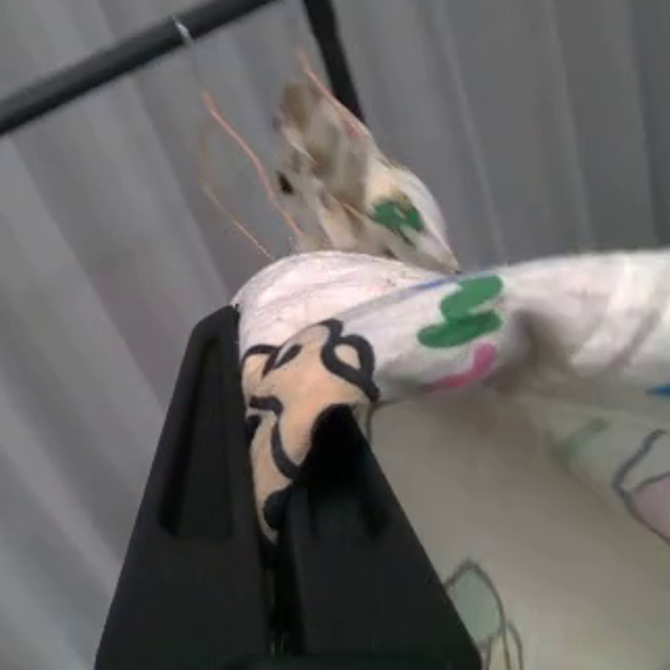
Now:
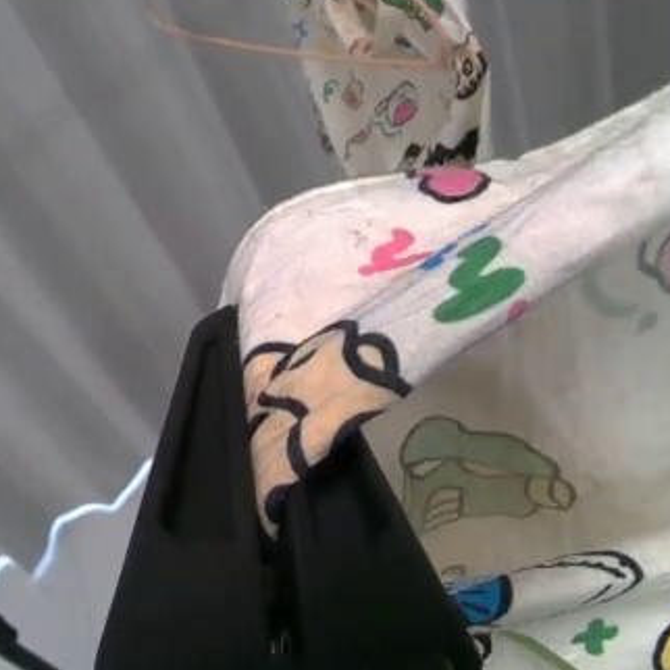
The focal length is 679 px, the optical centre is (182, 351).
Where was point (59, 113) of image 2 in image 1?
[71, 277]
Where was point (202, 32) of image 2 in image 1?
[211, 212]
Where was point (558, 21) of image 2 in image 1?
[541, 218]
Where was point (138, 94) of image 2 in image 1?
[147, 264]
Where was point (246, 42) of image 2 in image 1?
[251, 223]
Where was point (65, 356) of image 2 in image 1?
[56, 511]
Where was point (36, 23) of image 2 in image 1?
[58, 198]
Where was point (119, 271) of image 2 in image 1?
[117, 428]
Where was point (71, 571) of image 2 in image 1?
out of view
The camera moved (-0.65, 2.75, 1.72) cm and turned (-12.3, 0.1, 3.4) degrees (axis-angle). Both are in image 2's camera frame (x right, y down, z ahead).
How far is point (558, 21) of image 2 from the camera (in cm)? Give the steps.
In image 1: (541, 218)
Lens distortion: too large to triangulate
Estimated depth: about 136.9 cm
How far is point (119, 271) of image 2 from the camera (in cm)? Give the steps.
In image 1: (117, 428)
Lens distortion: small
Corrected for the turn = (117, 428) rotated by (12.3, -0.1, -3.4) degrees = (116, 286)
Parallax in y = 286 - 271 = 15 px
Pixels from centre = 286 - 351 = -65 px
Depth = (focal length * move down - pixels from centre * move ahead) / parallax = (679 * 2.75 - (-65) * 1.72) / 15 = (1867.25 - (-111.8)) / 15 = 1979.05 / 15 = 131.9 cm
